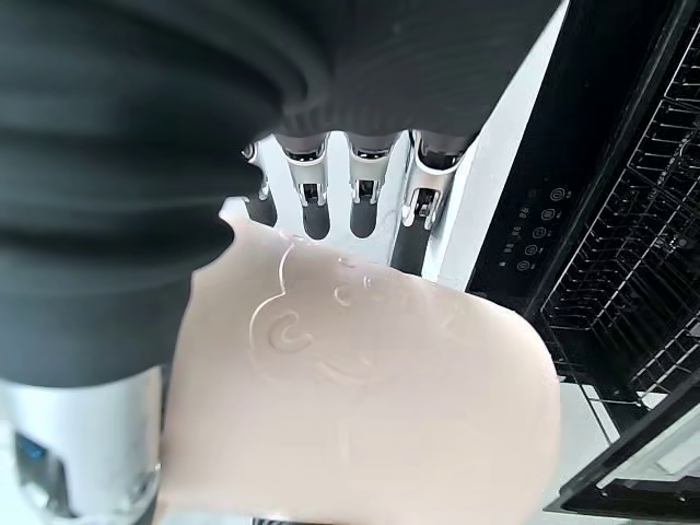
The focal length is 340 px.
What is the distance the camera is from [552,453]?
0.361ft

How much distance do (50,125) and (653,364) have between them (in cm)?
69.9

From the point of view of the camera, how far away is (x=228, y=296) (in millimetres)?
90

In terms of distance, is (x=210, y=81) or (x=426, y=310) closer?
(x=210, y=81)

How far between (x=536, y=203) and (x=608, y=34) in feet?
0.58

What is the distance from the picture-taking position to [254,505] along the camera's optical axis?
0.09 metres

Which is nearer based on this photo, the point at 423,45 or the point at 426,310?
the point at 423,45

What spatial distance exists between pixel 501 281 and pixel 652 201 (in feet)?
0.65

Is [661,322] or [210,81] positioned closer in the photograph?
[210,81]

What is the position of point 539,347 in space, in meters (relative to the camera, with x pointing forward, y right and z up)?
(0.119, 0.071, -0.022)

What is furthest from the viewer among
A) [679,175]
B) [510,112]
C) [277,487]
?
[679,175]

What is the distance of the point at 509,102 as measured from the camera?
1.027 feet

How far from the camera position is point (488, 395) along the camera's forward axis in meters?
0.11

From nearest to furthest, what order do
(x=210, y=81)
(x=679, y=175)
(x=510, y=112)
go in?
1. (x=210, y=81)
2. (x=510, y=112)
3. (x=679, y=175)

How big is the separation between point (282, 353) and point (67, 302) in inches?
1.89

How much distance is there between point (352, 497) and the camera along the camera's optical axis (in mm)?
94

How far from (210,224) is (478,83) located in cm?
6.1

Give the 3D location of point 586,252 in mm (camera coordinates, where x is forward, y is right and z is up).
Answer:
(483, 354, 44)

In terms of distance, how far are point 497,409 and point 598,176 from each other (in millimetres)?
427

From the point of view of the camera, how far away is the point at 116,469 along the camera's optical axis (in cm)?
6.5

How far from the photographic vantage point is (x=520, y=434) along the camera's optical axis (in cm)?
10.7

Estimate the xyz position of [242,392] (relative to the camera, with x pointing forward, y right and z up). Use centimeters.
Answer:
(8.8, -2.3, -2.8)

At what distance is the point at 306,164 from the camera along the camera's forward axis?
12.8cm
